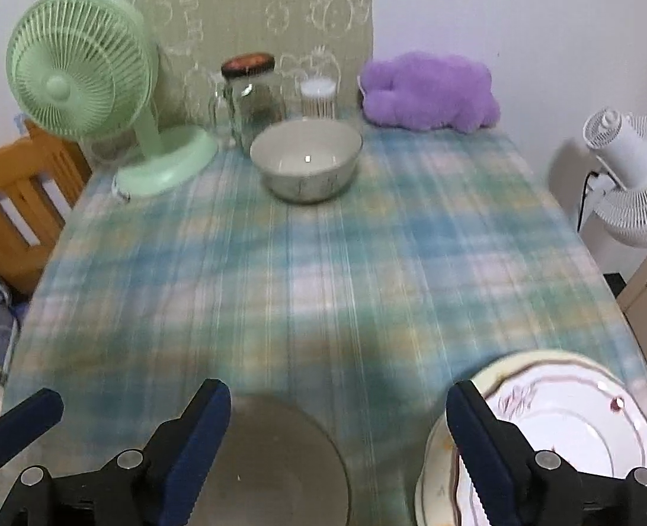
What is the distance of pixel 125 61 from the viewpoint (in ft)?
0.991

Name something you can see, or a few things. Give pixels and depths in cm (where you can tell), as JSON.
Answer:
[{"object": "plaid tablecloth", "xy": [317, 265], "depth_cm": 37.0}, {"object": "lidded glass jar", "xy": [250, 93]}]

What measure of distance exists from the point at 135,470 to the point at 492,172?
51.4 cm

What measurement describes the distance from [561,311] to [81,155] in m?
0.807

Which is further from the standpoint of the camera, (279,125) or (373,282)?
(279,125)

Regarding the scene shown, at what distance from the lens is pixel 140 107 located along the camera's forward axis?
0.369 meters

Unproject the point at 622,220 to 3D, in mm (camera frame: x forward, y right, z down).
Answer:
(519, 564, -95)

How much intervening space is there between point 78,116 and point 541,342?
0.553m

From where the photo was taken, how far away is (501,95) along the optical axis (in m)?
0.580

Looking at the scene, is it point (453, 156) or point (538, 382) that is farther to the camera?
point (453, 156)

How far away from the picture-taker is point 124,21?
271 mm

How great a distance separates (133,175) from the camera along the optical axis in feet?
1.585

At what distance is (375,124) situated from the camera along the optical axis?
552 millimetres

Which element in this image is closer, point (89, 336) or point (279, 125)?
point (89, 336)

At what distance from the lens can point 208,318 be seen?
0.335 m

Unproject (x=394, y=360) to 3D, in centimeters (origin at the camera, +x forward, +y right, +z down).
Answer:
(29.7, 6.0, 8.2)

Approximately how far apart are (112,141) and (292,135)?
1.298 feet

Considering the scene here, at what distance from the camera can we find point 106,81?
0.308 m
